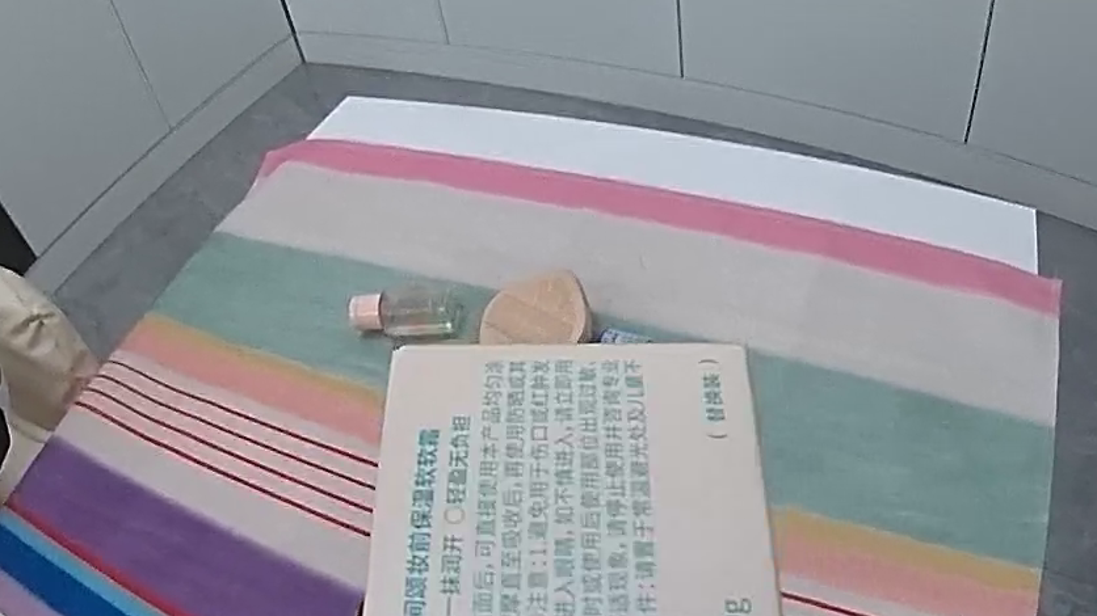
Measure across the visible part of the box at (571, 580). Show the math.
Real size: about 4.1 cm
Edges: (368, 583), (776, 578)
Size in the image = sqrt((776 - 368)^2 + (583 - 578)^2) = 408 px
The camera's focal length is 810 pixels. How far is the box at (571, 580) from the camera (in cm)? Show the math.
Distance = focal length * real size / size in the image = 810 * 4.1 / 408 = 8.1 cm
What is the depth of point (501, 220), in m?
0.508
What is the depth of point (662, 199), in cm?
50.2
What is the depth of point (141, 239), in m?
1.331
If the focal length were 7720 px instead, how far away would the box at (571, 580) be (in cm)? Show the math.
Distance = focal length * real size / size in the image = 7720 * 4.1 / 408 = 77.6 cm
